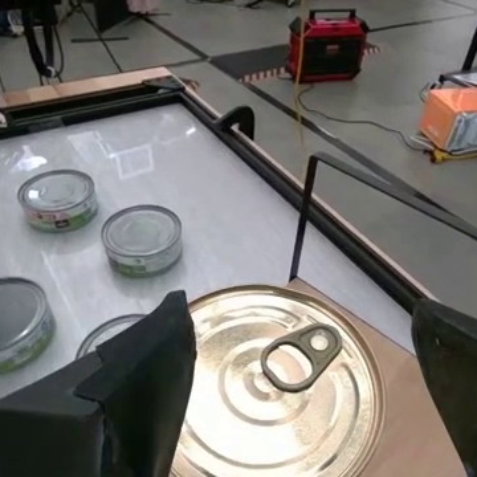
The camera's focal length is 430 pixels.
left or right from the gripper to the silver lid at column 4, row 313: left
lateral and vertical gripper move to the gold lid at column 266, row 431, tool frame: left by 0.011 m; down by 0.048 m
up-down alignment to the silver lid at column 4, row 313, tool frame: down by 0.136 m
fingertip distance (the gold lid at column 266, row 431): 0.050 m
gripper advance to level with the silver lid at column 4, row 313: 0.232 m
